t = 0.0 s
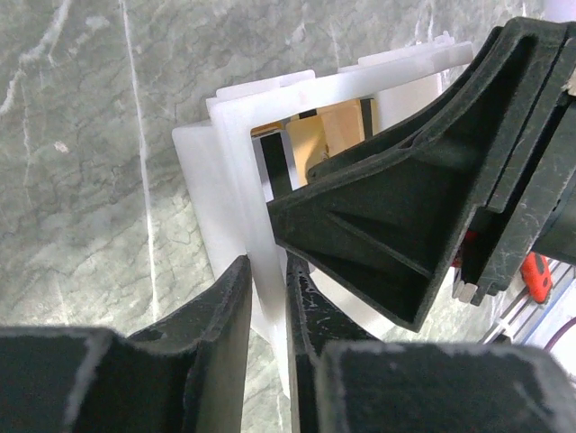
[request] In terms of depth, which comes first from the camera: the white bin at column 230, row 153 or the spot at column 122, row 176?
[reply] the white bin at column 230, row 153
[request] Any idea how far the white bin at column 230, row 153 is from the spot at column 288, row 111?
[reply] 0.026 metres
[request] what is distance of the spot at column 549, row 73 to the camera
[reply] 0.099 metres
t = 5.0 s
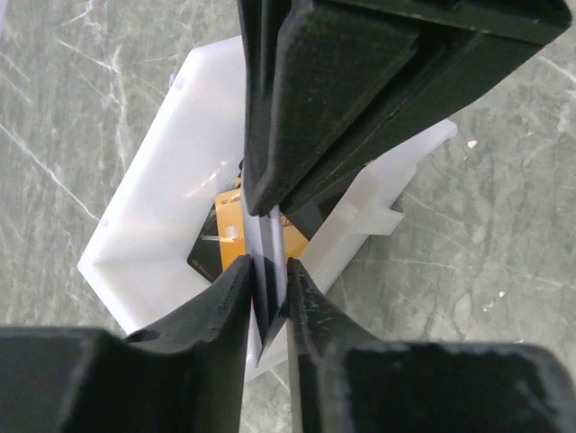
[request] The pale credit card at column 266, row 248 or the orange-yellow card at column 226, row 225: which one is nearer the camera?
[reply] the pale credit card
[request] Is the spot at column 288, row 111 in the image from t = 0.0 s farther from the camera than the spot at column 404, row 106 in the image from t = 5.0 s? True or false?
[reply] true
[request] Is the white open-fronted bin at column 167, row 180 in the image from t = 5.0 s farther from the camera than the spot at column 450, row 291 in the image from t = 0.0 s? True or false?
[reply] false
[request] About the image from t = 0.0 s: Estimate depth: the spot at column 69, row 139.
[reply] 0.165 metres
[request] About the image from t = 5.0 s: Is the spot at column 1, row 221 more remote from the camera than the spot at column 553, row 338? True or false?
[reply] true
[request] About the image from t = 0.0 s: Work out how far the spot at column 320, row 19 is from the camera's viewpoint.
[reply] 0.227 metres
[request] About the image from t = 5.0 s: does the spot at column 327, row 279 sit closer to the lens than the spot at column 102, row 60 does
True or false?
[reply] true
